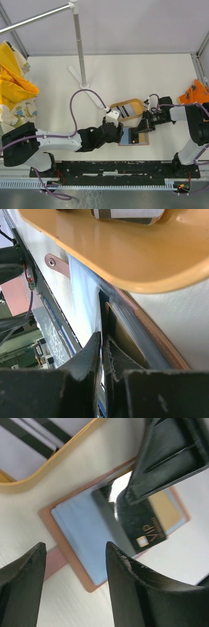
After going 36 mm forward, am I still short of the open wallet at (54, 558)?
no
Please say distance from gripper finger tip until the black card at (134, 523). Report lengths in mm. Leave out the unit.
90
For alignment with the open wallet at (54, 558), would you move the gripper left or right?
left
